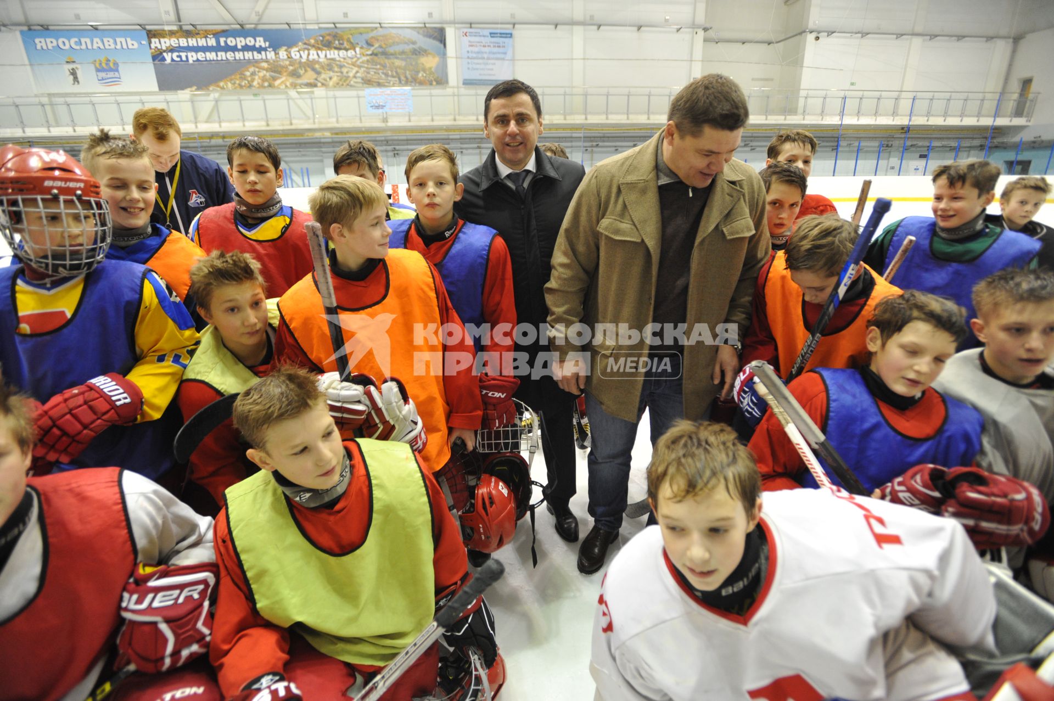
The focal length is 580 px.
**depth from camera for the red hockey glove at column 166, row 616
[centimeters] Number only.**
119.6

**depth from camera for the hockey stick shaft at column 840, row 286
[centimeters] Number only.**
157.0

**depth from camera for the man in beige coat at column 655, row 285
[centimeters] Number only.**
182.4

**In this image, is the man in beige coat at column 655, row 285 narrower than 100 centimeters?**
Yes.

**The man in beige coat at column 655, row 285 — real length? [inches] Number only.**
64.9

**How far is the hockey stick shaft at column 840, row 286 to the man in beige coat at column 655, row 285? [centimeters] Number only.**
51.6

